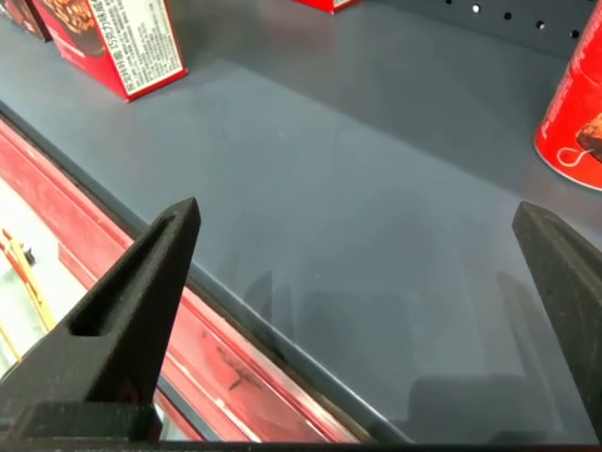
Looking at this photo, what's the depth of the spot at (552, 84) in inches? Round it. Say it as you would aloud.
eleven inches
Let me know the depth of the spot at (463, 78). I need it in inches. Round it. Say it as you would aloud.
eleven inches
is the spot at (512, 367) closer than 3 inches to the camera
no
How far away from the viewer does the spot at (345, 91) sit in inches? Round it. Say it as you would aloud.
eleven inches
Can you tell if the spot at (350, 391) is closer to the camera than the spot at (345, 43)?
yes
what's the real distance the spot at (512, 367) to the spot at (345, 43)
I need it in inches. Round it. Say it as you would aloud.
ten inches
